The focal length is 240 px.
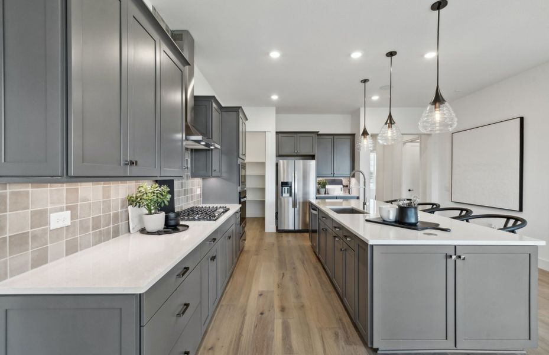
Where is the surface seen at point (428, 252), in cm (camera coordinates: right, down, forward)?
(108, 53, 168)

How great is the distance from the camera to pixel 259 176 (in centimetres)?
718

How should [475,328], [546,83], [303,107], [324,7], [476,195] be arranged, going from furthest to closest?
[303,107]
[476,195]
[546,83]
[324,7]
[475,328]

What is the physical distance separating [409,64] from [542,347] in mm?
3295

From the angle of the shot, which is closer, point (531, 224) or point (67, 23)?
point (67, 23)

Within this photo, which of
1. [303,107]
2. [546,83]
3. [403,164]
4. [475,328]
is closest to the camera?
[475,328]

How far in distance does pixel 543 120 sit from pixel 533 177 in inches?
32.1

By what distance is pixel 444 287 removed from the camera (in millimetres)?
1676

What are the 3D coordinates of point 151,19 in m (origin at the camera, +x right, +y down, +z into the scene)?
(-0.80, -1.03, 1.55)

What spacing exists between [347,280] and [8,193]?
7.70 ft

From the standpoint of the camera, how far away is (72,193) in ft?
4.51

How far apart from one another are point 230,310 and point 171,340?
3.86ft

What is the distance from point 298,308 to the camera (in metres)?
2.38

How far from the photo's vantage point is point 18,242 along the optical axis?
1.09m

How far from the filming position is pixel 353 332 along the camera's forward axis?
6.57 feet

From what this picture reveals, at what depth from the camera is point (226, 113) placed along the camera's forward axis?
12.4 ft

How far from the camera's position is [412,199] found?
2.19 m

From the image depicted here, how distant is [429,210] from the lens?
3496mm

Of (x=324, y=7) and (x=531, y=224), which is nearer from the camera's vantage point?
(x=324, y=7)

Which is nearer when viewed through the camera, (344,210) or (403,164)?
(344,210)

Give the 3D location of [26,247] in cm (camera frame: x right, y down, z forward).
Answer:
(-117, 33, 113)

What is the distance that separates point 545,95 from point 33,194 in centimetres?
554

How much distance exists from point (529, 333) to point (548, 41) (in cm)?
321
